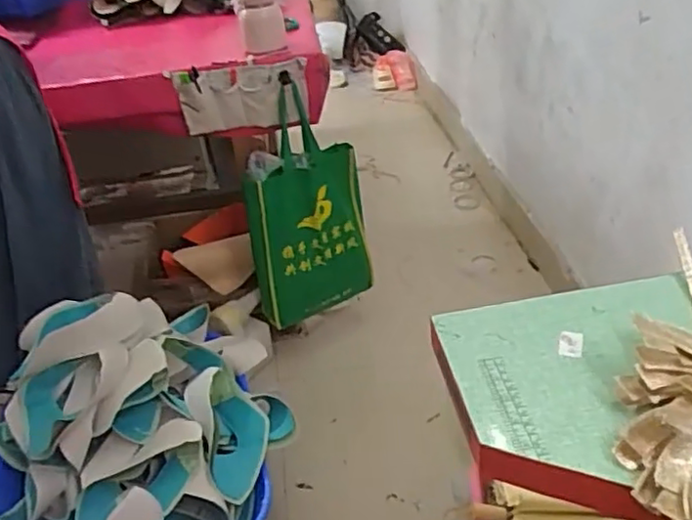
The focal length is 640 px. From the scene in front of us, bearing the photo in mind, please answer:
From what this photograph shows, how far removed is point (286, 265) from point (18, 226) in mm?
576

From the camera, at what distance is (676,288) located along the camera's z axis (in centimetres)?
62.5

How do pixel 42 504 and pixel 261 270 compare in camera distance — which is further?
pixel 261 270

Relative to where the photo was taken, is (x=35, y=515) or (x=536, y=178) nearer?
(x=35, y=515)

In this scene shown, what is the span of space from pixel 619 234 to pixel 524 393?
1.03 metres

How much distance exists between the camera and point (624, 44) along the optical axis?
1307mm

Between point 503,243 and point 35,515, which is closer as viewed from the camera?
point 35,515

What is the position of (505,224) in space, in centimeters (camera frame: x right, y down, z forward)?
(53.1, -11.8, 213.0)

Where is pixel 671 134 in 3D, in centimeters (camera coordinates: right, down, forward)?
(59.4, -22.9, 116.9)

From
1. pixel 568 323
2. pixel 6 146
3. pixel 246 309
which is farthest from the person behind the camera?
pixel 246 309

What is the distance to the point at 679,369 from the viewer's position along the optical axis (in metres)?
0.50

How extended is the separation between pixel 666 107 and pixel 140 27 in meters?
1.24

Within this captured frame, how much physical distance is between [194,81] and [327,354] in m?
0.74

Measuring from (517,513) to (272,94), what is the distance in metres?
0.96

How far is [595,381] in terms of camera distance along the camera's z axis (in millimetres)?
549

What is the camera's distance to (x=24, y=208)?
130.5cm

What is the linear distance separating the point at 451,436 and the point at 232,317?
598 millimetres

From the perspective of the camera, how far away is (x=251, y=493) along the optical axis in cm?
115.8

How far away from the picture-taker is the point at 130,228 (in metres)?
2.30

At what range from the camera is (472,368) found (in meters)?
0.58

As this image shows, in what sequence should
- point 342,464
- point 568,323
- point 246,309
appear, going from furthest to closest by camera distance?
point 246,309 > point 342,464 > point 568,323

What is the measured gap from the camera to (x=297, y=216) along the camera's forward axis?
4.850 ft

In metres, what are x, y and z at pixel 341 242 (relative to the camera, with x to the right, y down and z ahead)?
(-0.011, -0.042, 1.566)
